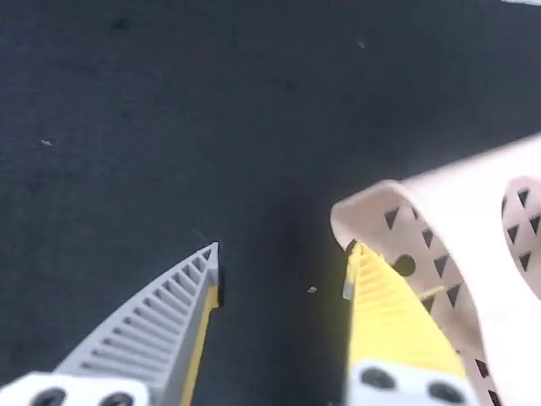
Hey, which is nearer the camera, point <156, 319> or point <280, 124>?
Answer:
point <156, 319>
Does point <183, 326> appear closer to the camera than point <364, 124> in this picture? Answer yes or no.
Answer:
yes
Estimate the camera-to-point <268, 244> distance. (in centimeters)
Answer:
19.9 cm
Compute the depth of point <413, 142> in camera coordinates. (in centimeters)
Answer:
22.3 cm
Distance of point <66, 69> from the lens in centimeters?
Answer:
20.8 cm
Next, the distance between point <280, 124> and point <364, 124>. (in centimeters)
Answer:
4.8 cm
